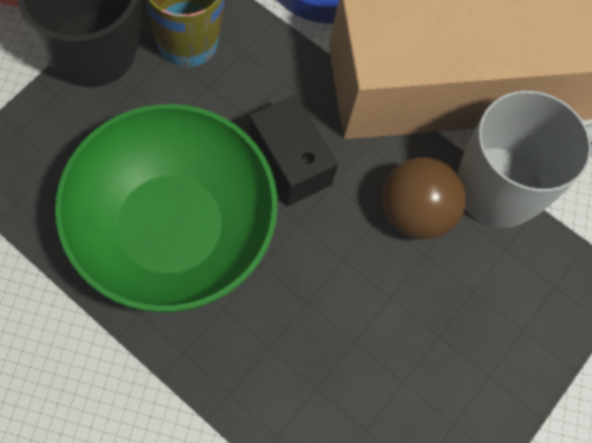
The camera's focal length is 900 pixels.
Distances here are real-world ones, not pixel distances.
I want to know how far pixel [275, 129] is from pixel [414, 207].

about 11.0cm

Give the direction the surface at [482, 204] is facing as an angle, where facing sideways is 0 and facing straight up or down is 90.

about 5°

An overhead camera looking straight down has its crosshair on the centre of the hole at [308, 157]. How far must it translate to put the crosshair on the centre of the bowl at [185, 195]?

about 10.3cm

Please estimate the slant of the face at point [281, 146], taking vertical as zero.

about 90°

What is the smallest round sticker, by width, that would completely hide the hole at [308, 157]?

about 0.9cm

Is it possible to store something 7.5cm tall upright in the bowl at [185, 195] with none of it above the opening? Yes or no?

no

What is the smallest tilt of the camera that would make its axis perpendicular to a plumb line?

about 69°

